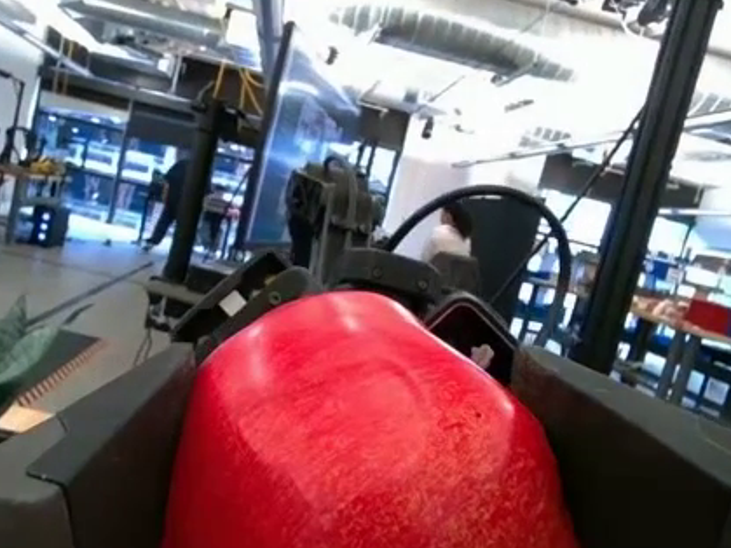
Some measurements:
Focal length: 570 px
<question>For the spot at pixel [695, 479] and the spot at pixel [426, 131], which is farther from the camera?</question>
<answer>the spot at pixel [426, 131]</answer>
<question>What's the distance to the spot at pixel [407, 325] from the camera position? In feet, please.</question>
<answer>about 0.3 ft</answer>
<question>Could you estimate how far the spot at pixel [724, 42] is from the camera? In feet, please.</question>
<answer>about 12.7 ft</answer>
